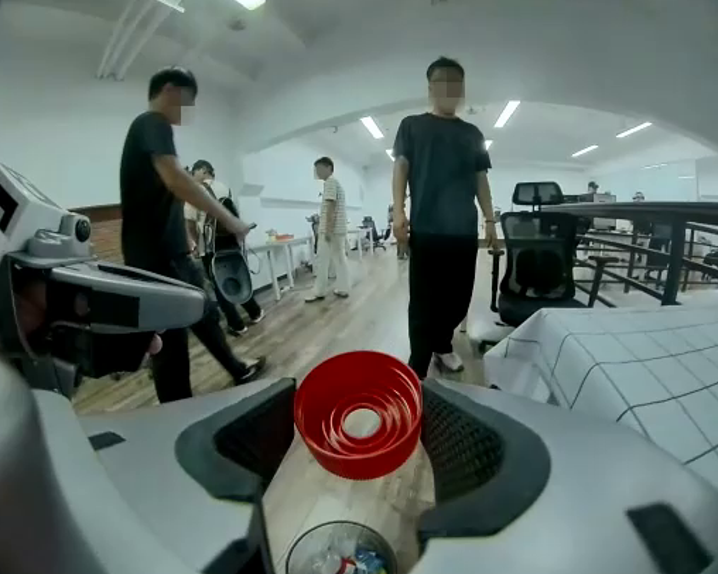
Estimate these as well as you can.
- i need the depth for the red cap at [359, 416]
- Approx. 3.2 ft
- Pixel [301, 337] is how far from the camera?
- Approx. 6.0 ft
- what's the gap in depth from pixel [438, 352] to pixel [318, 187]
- Approx. 10.5 ft
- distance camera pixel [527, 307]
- Approx. 3.1 ft
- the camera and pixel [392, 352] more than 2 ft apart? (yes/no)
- Yes
